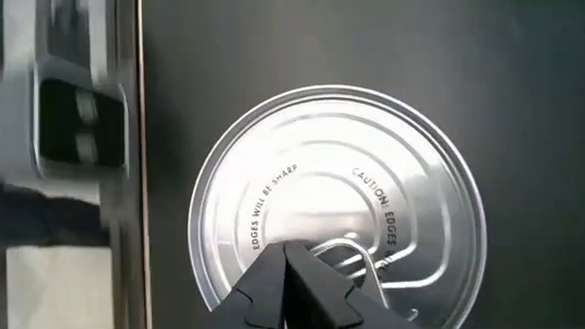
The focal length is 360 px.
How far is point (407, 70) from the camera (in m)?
0.106
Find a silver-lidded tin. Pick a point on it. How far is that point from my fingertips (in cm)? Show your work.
Where the fingertips would meet: at (287, 259), depth ≈ 10.9 cm
Silver-lidded tin: at (333, 165), depth ≈ 11.2 cm
Ahead = object depth − fingertip depth = 11.2 − 10.9 = 0.3 cm
Right of the fingertips ≈ 1.5 cm
Down from the fingertips ≈ -2.9 cm
Total distance = √(ahead² + right² + down²) = √(0.3² + 1.5² + (-2.9)²) = 3.3 cm
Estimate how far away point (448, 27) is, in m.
0.101
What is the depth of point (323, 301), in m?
0.069
